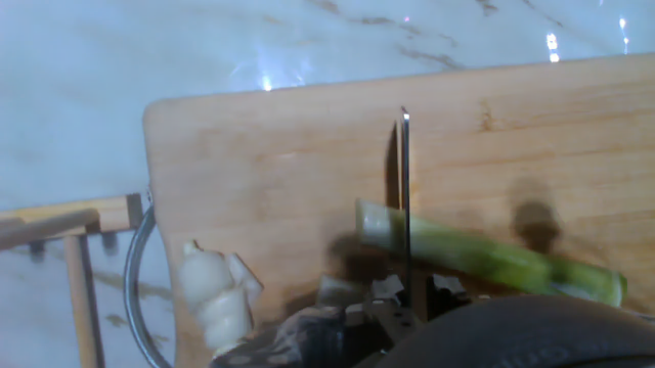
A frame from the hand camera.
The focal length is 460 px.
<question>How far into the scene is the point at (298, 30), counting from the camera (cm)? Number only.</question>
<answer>29.5</answer>
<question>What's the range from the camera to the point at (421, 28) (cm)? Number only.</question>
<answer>30.0</answer>
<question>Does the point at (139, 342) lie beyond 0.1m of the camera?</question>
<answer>yes</answer>
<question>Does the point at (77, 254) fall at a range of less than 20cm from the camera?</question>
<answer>no</answer>
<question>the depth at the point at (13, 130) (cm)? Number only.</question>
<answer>28.6</answer>
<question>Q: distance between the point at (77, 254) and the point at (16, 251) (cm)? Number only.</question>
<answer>4.2</answer>
